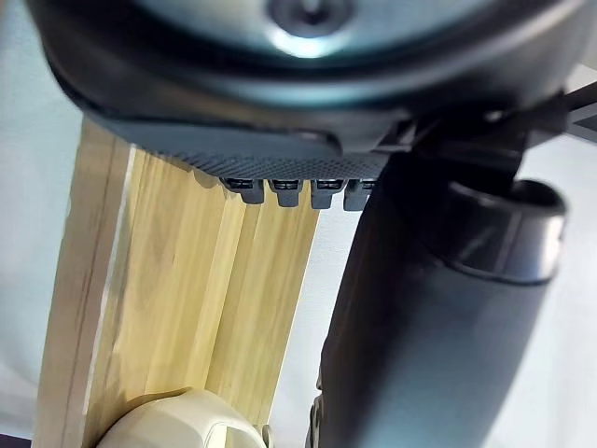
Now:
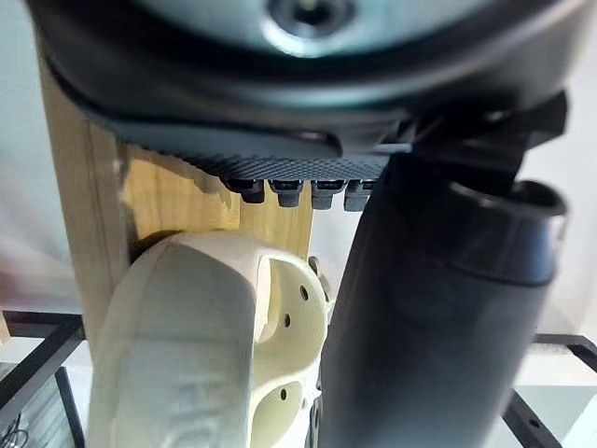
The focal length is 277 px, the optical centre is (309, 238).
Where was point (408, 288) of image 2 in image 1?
on the gripper
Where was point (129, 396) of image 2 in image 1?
out of view
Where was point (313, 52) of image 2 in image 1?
moved
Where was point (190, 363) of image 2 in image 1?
out of view
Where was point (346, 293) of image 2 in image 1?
on the gripper
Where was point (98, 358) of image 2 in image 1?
out of view
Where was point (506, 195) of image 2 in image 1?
on the gripper
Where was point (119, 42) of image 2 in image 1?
on the gripper
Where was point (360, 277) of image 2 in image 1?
on the gripper
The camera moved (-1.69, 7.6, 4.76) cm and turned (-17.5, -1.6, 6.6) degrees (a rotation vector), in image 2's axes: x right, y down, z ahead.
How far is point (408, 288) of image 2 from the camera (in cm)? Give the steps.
Match in image 1: it moves with the camera, so can't triangulate
Depth: about 4.8 cm
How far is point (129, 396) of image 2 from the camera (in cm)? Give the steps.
Match in image 1: out of view, so can't triangulate
Depth: about 7.9 cm
